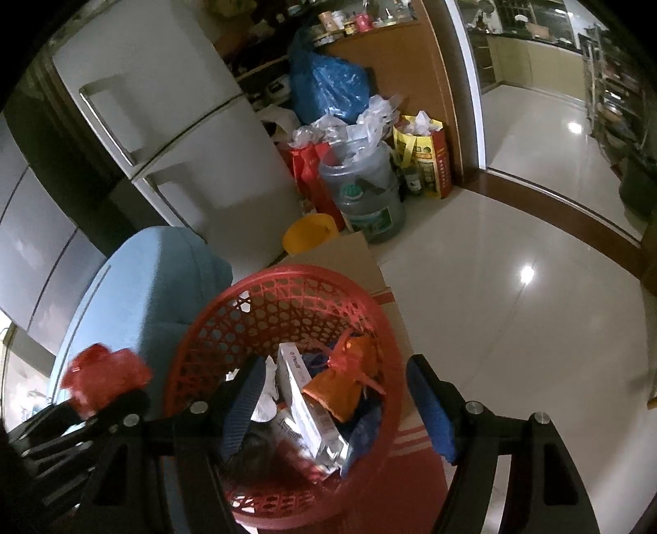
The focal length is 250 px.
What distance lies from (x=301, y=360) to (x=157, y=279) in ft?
0.721

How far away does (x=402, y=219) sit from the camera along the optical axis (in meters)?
0.979

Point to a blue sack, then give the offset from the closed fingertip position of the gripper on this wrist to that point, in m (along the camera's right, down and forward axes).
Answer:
[329,86], offset (-0.014, -0.935, 0.722)

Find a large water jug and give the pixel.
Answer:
(361, 193)

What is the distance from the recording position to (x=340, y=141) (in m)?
0.888

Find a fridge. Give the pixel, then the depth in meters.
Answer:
(173,136), 0.605 meters

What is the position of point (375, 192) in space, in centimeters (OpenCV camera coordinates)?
(15.0, -33.8, 82.0)

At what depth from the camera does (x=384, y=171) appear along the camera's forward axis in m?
0.789

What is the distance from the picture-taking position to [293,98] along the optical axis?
985 millimetres

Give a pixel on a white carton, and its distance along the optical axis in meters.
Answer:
(303, 402), 0.175 meters

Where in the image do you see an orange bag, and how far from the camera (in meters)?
[350, 381], 0.168 meters

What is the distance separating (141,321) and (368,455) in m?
0.265

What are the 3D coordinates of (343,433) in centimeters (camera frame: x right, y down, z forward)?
(0.8, 10.3, 16.0)

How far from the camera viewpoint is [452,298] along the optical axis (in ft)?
2.469

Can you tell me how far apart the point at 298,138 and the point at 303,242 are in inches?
17.35

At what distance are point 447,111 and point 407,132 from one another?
7.82 inches

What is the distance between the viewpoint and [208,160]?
72.9 cm

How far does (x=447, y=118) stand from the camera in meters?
0.765

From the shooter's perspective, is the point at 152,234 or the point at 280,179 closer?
the point at 152,234

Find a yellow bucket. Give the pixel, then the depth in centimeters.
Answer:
(308, 234), 89.2 centimeters

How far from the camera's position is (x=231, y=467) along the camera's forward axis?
0.540 feet

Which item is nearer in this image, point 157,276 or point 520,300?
point 157,276

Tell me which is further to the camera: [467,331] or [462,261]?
[462,261]
